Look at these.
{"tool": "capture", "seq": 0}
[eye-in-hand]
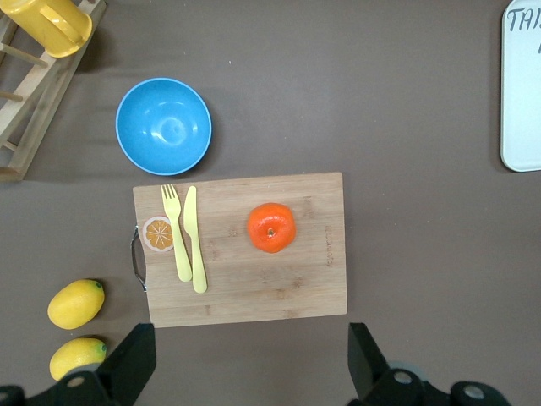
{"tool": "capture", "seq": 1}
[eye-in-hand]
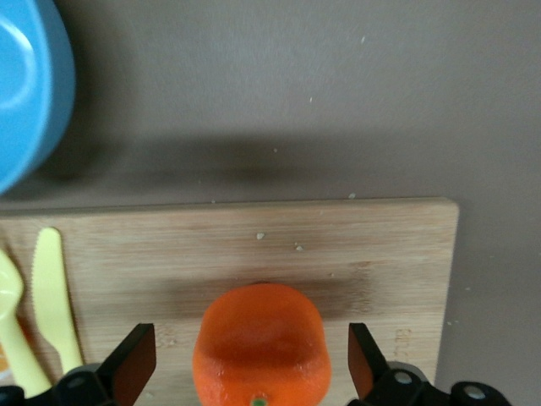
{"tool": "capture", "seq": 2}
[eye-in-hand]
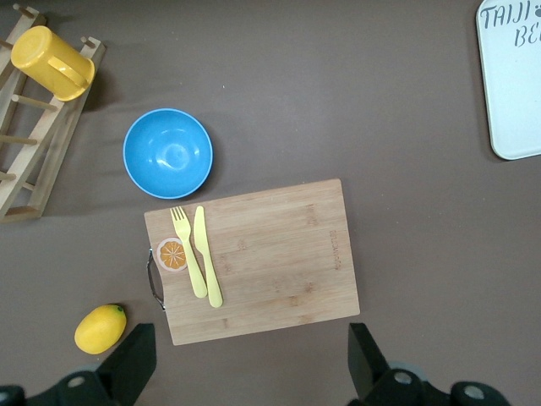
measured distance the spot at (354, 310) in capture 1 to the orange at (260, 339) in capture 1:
3 in.
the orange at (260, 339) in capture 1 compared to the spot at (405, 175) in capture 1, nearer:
The orange at (260, 339) in capture 1.
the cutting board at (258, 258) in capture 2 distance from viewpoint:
22 in.
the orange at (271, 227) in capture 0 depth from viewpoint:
18 in.
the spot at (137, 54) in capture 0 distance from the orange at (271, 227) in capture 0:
13 in.
